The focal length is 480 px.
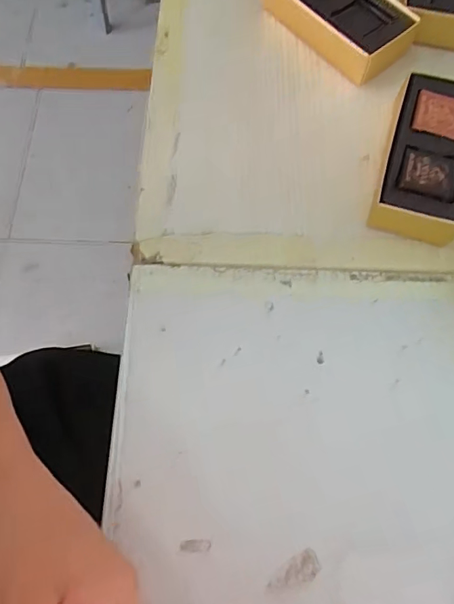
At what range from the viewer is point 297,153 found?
0.346 m

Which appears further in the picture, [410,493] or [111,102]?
[111,102]

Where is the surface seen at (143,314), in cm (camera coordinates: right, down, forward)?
(-5.3, 0.8, 30.6)

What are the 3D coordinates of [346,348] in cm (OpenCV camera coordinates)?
(7.4, 2.8, 30.1)

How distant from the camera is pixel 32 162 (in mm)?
1335

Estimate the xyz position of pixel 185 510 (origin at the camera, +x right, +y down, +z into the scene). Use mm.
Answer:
(-23, 115, 274)

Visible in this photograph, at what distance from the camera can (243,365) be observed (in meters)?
0.298

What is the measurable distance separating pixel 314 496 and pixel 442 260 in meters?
0.171

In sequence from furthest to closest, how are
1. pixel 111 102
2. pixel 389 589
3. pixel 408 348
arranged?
1. pixel 111 102
2. pixel 408 348
3. pixel 389 589

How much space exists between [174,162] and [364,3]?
194mm

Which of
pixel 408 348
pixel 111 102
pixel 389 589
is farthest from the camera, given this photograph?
pixel 111 102

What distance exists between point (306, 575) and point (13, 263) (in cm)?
105.0

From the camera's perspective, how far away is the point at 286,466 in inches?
11.10

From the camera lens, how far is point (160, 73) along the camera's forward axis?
365 mm

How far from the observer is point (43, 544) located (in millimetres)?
193

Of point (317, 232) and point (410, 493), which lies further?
point (317, 232)

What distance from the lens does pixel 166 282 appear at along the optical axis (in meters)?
0.313

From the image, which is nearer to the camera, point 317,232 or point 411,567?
point 411,567

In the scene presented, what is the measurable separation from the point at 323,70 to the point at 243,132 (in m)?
0.088

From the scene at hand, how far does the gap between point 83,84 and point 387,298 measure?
4.237ft

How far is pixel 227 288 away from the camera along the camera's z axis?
31.3 centimetres

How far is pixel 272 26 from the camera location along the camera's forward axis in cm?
39.2

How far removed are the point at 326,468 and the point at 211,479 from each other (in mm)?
66
